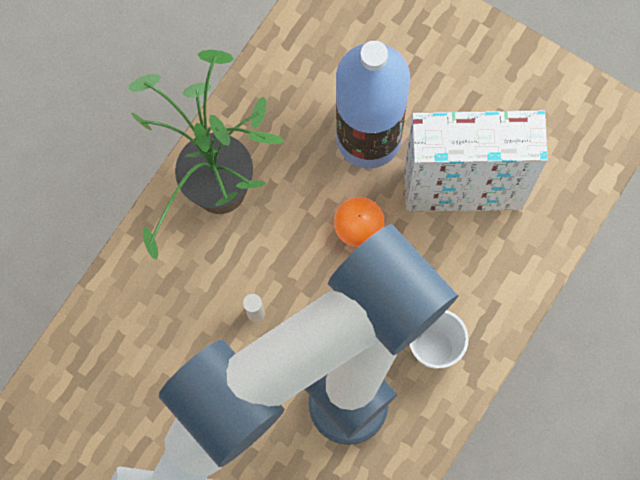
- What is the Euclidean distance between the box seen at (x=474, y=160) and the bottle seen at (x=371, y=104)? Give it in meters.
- 0.14 metres
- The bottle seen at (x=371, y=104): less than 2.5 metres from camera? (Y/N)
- Y
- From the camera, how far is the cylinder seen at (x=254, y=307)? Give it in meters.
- 1.71 metres
